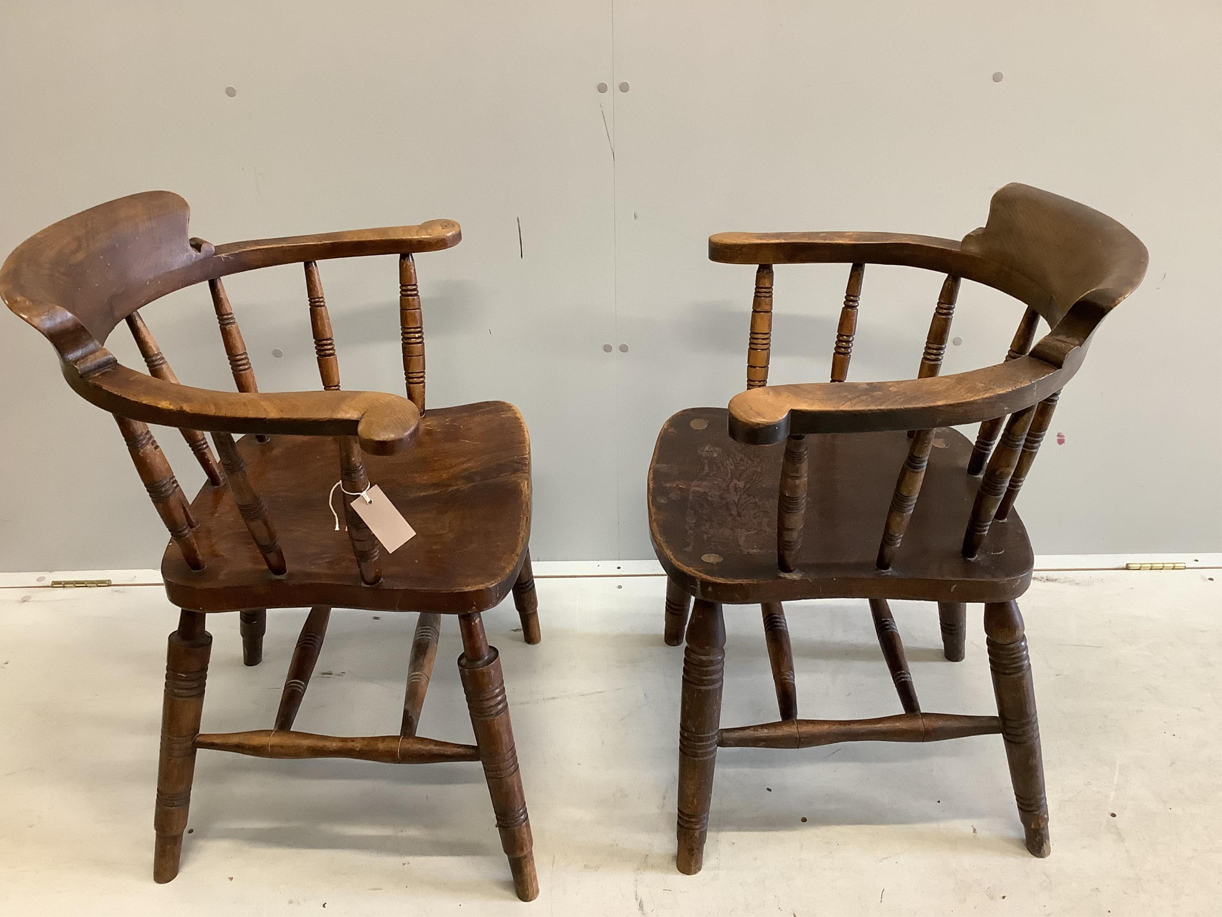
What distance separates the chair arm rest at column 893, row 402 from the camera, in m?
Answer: I'd say 1.271 meters.
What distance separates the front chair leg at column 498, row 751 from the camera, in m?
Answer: I'd say 1.515 meters.
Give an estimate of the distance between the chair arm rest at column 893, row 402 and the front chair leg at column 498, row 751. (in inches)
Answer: I get 25.2 inches.
